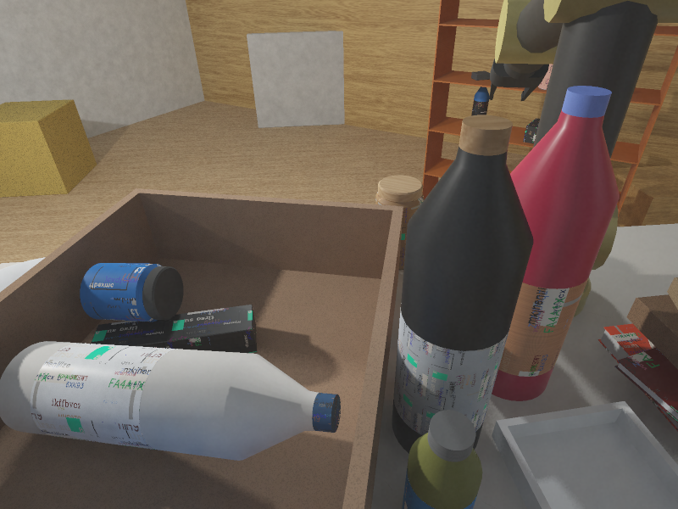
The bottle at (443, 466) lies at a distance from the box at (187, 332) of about 33 cm.
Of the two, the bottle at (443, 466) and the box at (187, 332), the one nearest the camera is the bottle.
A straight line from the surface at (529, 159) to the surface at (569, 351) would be 28 cm long.
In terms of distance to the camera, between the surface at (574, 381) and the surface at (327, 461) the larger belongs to the surface at (574, 381).
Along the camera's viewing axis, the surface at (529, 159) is 36 cm out.
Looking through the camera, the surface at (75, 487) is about 39 cm away.
